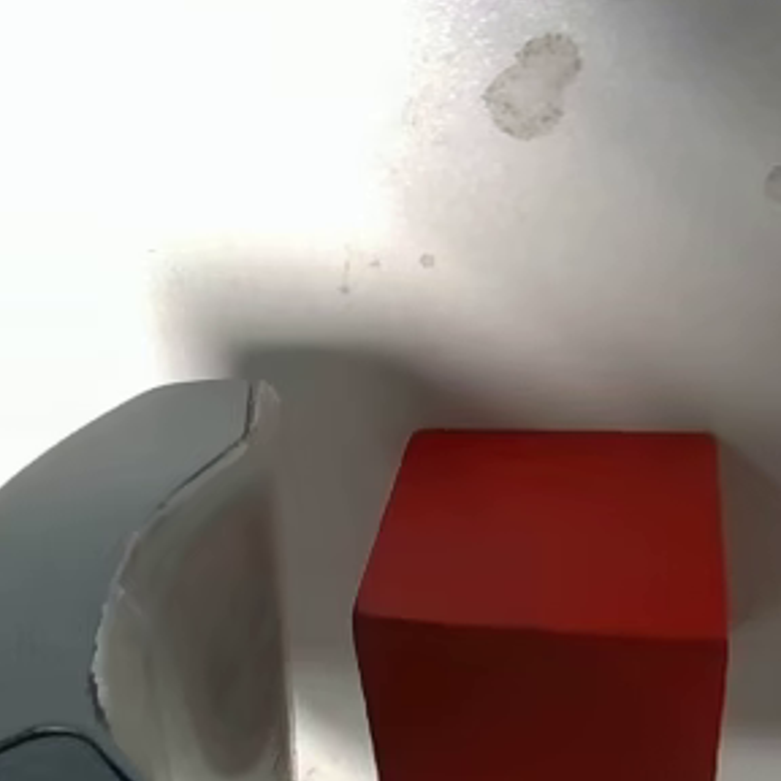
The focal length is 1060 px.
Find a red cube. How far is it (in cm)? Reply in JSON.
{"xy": [538, 603], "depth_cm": 11.7}
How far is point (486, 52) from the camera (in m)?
0.121
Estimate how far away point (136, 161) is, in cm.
14.1
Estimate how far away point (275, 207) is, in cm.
14.0
